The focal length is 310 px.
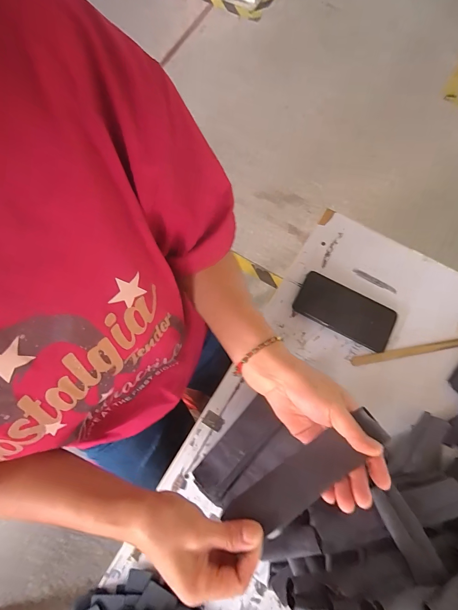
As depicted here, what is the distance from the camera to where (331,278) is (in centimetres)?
55.1

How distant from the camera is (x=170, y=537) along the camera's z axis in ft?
0.92

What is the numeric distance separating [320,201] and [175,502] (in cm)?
157.2

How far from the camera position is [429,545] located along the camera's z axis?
0.36m

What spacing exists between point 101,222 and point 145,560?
48.2 centimetres

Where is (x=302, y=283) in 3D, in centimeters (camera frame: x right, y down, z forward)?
(13.1, -3.8, 55.1)

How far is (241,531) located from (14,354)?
9.81 inches

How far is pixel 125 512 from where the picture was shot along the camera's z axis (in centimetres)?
30.2

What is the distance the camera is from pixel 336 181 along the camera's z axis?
1590 millimetres

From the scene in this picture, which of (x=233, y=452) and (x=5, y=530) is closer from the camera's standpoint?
(x=233, y=452)

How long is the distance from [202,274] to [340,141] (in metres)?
1.71

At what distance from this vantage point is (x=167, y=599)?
424 millimetres

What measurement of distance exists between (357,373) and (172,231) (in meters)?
0.38

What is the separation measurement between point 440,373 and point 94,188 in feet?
1.82

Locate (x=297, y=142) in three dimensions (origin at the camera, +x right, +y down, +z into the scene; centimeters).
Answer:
(36.5, -86.5, 165.4)

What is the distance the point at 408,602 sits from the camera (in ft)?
1.01

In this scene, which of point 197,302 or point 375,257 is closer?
point 197,302

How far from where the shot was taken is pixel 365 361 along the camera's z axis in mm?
511

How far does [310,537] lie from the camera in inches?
15.26

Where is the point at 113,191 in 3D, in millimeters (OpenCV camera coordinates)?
(-86, -85, 231)

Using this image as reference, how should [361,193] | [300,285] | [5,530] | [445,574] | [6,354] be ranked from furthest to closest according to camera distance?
[361,193]
[5,530]
[300,285]
[445,574]
[6,354]

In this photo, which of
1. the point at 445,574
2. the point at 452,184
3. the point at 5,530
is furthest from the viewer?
the point at 452,184

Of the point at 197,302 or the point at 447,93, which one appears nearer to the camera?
the point at 197,302
